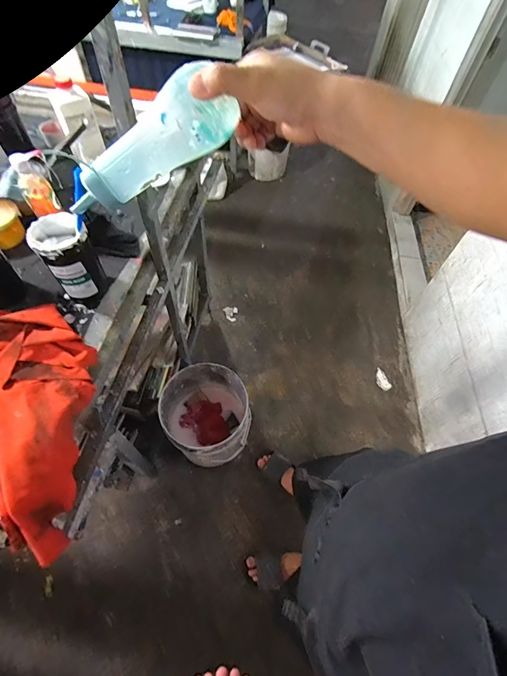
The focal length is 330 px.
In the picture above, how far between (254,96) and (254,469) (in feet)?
4.174

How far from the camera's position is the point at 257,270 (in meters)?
1.941

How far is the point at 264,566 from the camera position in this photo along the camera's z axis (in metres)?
1.155

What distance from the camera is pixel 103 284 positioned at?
2.527 ft

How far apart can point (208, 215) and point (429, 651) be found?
2.244 m

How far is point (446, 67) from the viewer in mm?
1572

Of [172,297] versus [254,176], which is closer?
[172,297]

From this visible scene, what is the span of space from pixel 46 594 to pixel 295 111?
147.1 cm

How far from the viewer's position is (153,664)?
105.2 cm

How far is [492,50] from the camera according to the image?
1.434 metres

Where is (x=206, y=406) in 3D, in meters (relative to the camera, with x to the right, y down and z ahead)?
(-0.172, 0.252, 1.230)

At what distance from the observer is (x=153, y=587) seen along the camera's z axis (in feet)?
3.803

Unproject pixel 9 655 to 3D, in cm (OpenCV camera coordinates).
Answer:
(-73.7, 95.8, 101.1)

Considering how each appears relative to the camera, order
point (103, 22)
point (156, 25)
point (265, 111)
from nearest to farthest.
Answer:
point (265, 111) → point (103, 22) → point (156, 25)

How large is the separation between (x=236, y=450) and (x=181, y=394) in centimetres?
28.8

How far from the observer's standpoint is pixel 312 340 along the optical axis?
170.4cm

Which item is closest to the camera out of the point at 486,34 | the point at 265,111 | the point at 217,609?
the point at 265,111

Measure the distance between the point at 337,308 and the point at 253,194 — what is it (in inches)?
43.42

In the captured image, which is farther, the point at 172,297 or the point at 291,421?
the point at 291,421

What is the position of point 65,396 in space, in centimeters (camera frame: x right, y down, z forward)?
(-35.0, 10.9, 62.3)

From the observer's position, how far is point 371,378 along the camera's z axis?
5.214 ft

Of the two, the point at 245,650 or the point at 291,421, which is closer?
the point at 245,650

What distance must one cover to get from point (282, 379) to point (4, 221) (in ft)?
3.806
